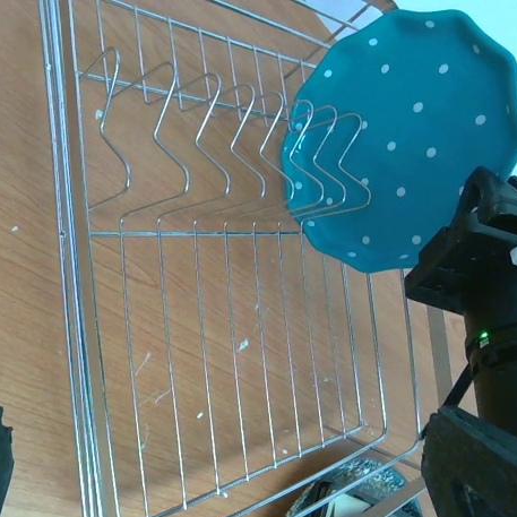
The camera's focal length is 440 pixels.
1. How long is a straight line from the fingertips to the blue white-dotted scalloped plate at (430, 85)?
approximately 32.8 cm
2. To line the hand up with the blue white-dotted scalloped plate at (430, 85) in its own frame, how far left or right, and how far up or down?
right 15.7 cm / up 6.2 cm
